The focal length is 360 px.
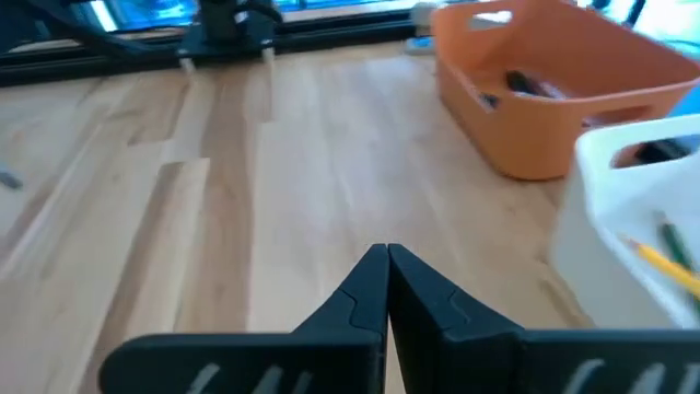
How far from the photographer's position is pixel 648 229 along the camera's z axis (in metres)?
0.23

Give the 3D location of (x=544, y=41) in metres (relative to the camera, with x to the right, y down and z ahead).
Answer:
(0.200, -0.168, 0.376)

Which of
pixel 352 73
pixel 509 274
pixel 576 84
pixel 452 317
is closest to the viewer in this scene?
pixel 452 317

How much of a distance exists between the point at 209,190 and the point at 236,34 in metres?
0.28

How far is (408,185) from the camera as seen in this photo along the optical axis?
0.29 meters

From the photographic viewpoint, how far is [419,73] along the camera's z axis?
426mm

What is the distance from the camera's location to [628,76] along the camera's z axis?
296 mm

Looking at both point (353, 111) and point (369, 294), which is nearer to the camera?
point (369, 294)

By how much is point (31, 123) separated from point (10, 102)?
0.08 meters

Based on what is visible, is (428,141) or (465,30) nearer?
(428,141)

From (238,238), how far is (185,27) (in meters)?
0.44

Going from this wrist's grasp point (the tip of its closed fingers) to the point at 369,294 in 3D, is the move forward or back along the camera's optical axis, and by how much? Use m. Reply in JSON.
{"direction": "back", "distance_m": 0.037}

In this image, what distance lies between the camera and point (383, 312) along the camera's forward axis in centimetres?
6.6

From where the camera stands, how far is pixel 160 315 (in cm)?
21.3

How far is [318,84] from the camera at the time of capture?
1.370 ft

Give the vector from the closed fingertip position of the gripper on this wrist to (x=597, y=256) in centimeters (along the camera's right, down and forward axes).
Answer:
(11.1, 1.1, 6.8)

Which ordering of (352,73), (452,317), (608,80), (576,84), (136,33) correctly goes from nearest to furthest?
1. (452,317)
2. (608,80)
3. (576,84)
4. (352,73)
5. (136,33)

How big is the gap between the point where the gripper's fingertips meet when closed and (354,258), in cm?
13.1

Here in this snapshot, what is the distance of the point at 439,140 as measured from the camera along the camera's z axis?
12.92 inches

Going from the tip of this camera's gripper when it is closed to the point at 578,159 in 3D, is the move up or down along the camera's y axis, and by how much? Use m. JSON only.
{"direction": "up", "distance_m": 0.039}

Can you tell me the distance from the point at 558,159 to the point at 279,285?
8.55 inches

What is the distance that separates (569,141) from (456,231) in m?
0.10

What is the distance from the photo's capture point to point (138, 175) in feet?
1.02

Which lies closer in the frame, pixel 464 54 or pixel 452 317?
pixel 452 317

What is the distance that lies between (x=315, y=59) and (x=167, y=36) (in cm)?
22.3

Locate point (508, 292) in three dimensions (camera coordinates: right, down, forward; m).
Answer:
(0.092, 0.057, 0.214)

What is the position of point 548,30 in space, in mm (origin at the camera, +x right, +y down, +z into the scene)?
(201, -176, 369)
